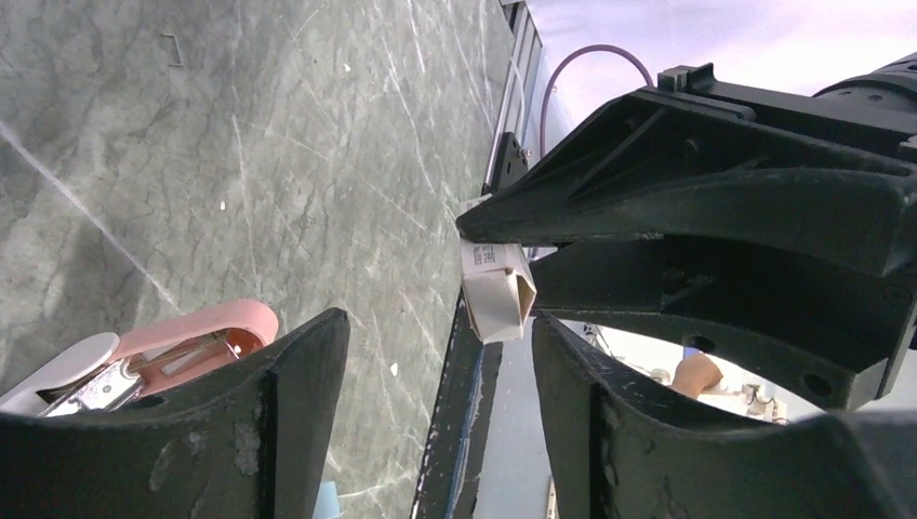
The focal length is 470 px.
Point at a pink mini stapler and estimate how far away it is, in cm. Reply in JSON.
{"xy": [116, 368], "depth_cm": 17.0}
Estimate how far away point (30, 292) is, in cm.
16.5
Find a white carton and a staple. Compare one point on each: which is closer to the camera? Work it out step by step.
White carton: at (497, 285), depth ≈ 14.9 cm
Staple: at (173, 64), depth ≈ 20.8 cm
Compare the depths: 14.9 < 20.8
Closer to the camera: white carton
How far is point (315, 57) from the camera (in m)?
0.28
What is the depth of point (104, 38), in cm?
18.4
